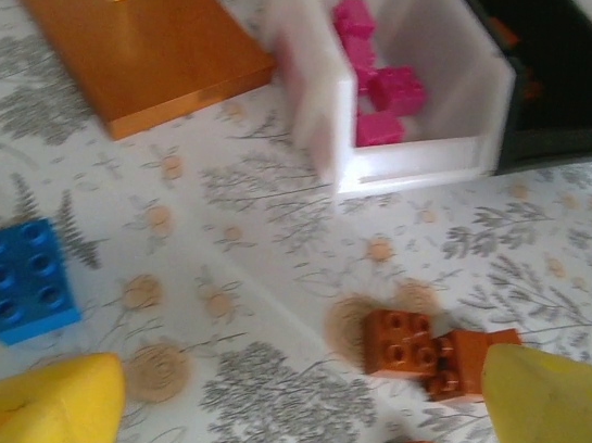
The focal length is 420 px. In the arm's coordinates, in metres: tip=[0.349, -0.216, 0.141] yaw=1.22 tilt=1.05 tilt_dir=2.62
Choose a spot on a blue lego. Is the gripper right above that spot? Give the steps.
Blue lego: pixel (28, 296)
Where the gripper would land: (229, 430)
Offset right in the picture ~ -0.093 m
Offset up in the picture ~ 0.047 m
Picture right, in the arm's axes = (cos(yaw), sin(yaw)) = (cos(1.22), sin(1.22)) = (0.344, 0.939)
Picture up, in the arm's axes = (-sin(yaw), cos(yaw)) = (-0.939, 0.344)
Move = offset right * picture right + offset up * picture up = -0.093 * (0.344, 0.939) + 0.047 * (-0.939, 0.344) = (-0.076, -0.071) m
New position = tip + move = (0.349, -0.216) + (-0.076, -0.071) = (0.273, -0.287) m
Distance to move = sqrt((-0.076)**2 + (-0.071)**2) = 0.104 m
Lined up (within 0.02 m)? 0.104 >= 0.02, so no
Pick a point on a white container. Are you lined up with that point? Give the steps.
White container: pixel (429, 30)
Where the gripper would land: (229, 430)
Offset right in the picture ~ 0.116 m
Offset up in the picture ~ 0.252 m
Picture right, in the arm's axes = (cos(yaw), sin(yaw)) = (cos(1.22), sin(1.22)) = (0.344, 0.939)
Picture up, in the arm's axes = (-sin(yaw), cos(yaw)) = (-0.939, 0.344)
Move = offset right * picture right + offset up * picture up = 0.116 * (0.344, 0.939) + 0.252 * (-0.939, 0.344) = (-0.197, 0.196) m
New position = tip + move = (0.349, -0.216) + (-0.197, 0.196) = (0.152, -0.020) m
Distance to move = sqrt((-0.197)**2 + 0.196**2) = 0.278 m
Lined up (within 0.02 m)? 0.278 >= 0.02, so no
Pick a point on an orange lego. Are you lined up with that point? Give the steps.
Orange lego: pixel (398, 350)
Where the gripper would land: (229, 430)
Offset right in the picture ~ 0.079 m
Offset up in the picture ~ 0.035 m
Picture right, in the arm's axes = (cos(yaw), sin(yaw)) = (cos(1.22), sin(1.22)) = (0.344, 0.939)
Picture up, in the arm's axes = (-sin(yaw), cos(yaw)) = (-0.939, 0.344)
Move = offset right * picture right + offset up * picture up = 0.079 * (0.344, 0.939) + 0.035 * (-0.939, 0.344) = (-0.006, 0.086) m
New position = tip + move = (0.349, -0.216) + (-0.006, 0.086) = (0.343, -0.130) m
Distance to move = sqrt((-0.006)**2 + 0.086**2) = 0.086 m
Lined up (within 0.02 m)? 0.086 >= 0.02, so no
